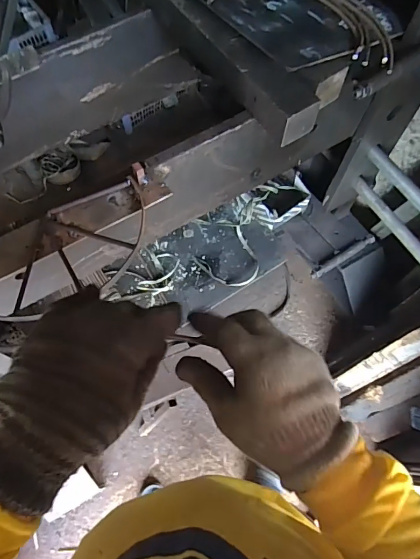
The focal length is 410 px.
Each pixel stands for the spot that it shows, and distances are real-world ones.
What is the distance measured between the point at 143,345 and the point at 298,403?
12.1 centimetres

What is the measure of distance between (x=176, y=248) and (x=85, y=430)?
0.827 meters

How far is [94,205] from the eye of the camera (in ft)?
1.516

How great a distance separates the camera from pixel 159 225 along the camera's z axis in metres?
0.616

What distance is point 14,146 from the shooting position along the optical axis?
0.675m

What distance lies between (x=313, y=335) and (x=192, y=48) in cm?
104.1

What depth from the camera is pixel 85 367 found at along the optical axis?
271 millimetres

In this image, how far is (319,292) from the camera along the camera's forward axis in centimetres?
143.1

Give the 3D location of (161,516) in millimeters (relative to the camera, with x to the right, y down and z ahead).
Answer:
(-40, 193, 335)

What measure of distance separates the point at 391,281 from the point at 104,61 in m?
1.012

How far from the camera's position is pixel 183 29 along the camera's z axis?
0.555 metres

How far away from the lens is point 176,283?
1.035 m

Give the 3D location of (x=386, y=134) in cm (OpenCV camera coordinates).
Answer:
(31.9, -26.3, 73.9)

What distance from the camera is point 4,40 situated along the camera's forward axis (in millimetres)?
1059

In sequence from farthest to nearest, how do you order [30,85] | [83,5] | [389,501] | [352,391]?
[83,5], [352,391], [30,85], [389,501]

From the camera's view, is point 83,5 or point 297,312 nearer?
point 297,312

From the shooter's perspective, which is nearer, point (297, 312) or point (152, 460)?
point (152, 460)

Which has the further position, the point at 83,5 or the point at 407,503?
the point at 83,5

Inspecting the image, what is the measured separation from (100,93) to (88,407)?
576 millimetres

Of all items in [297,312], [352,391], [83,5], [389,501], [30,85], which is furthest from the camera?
[83,5]

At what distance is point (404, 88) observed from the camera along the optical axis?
63.6 cm

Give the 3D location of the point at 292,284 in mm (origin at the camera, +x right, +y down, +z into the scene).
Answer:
(289, 18, 1448)

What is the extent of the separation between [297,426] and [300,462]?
2.5cm
